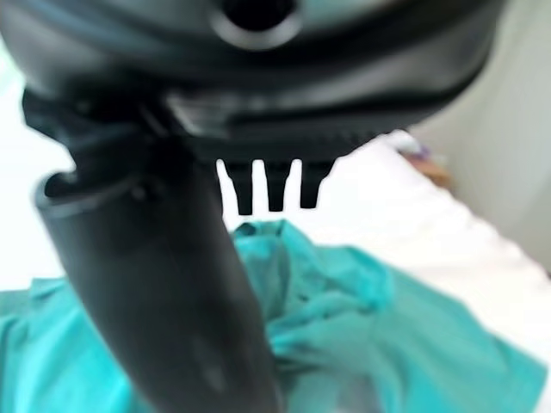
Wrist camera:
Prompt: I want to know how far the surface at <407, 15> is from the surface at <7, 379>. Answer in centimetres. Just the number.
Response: 24.3

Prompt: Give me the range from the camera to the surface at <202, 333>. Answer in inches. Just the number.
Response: 2.5

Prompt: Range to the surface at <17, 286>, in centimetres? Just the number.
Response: 24.8

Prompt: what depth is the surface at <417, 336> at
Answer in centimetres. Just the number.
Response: 20.1

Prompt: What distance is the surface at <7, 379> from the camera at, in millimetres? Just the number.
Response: 148

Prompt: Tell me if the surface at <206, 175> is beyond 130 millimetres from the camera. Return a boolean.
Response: False

